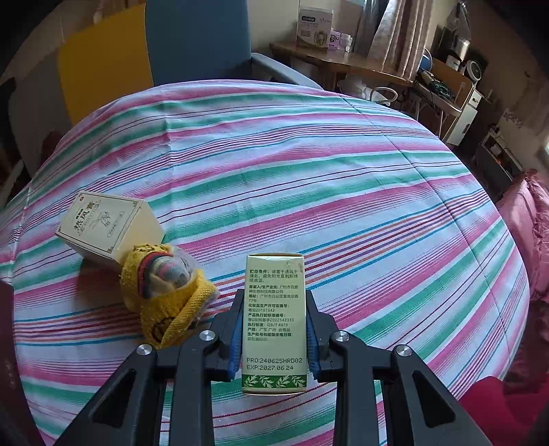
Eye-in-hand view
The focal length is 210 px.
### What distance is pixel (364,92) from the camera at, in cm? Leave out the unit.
64.5

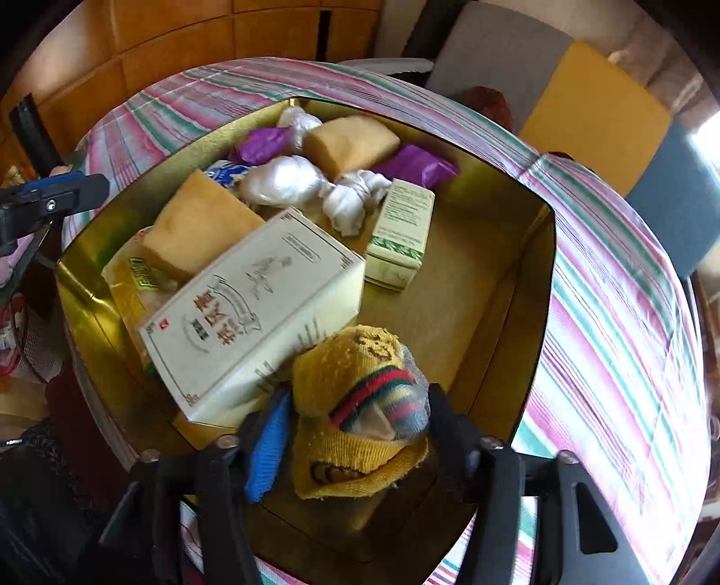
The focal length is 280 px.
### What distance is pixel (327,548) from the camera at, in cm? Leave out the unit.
10.6

